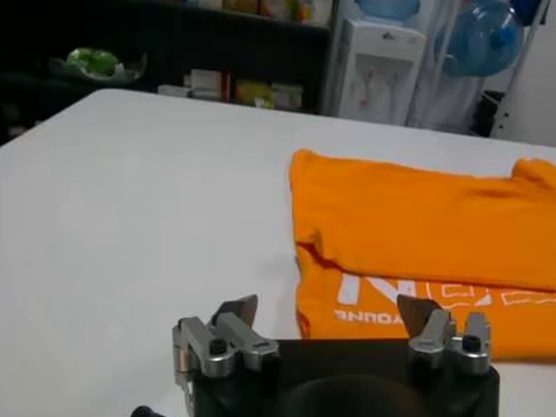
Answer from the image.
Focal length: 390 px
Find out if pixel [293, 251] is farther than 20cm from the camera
Yes.
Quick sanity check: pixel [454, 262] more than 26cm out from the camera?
Yes.
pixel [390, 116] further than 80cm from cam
Yes.
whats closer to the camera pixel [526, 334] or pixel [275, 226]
Pixel [526, 334].
